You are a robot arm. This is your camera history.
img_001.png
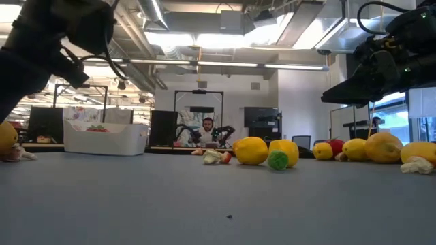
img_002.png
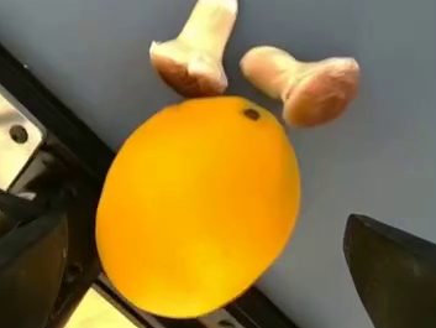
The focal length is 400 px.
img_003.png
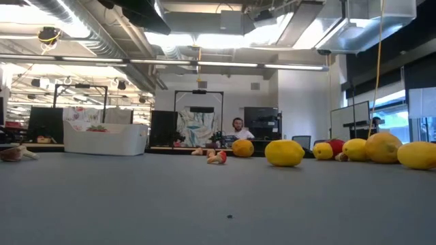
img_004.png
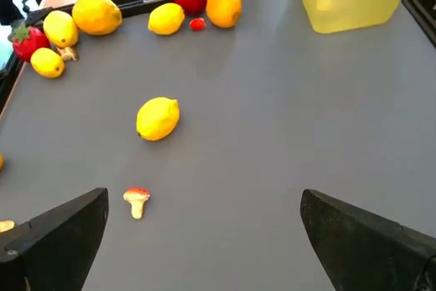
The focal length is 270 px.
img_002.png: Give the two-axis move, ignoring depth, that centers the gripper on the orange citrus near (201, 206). The lateral and vertical move bringing the gripper in line with the orange citrus near (201, 206) is 0.2 centimeters to the right and 0.5 centimeters up.
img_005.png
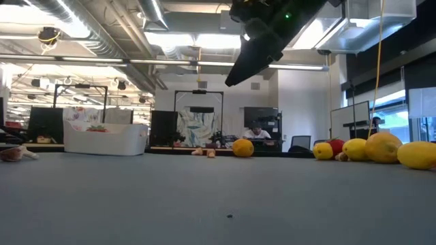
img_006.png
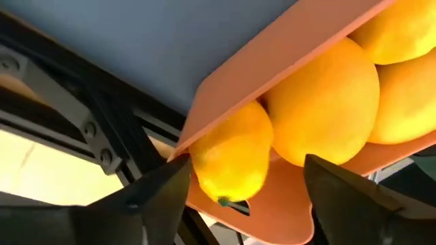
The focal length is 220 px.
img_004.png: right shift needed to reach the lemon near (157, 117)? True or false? false
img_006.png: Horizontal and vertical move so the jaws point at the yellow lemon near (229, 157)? The end effector points straight at the yellow lemon near (229, 157) after shifting 0.5 centimeters to the left and 0.3 centimeters up.
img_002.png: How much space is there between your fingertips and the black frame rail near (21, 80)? Measured at the fingertips, my distance to the black frame rail near (21, 80) is 13.0 centimeters.
